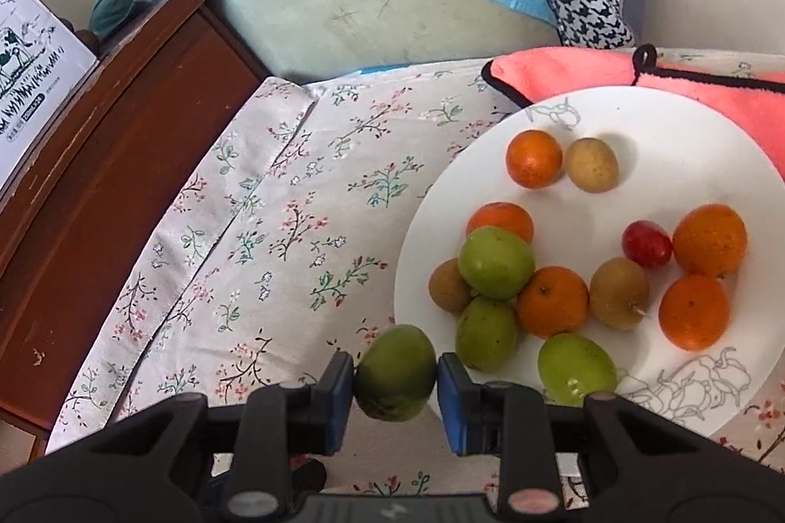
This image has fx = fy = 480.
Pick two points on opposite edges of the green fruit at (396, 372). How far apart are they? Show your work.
Physical size ~ 3.0 cm
Edge pixels: (396, 325), (396, 422)
Size in the image = 422 - 325 = 97 px
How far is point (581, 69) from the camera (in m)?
0.266
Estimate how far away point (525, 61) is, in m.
0.285
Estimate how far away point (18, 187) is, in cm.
29.2
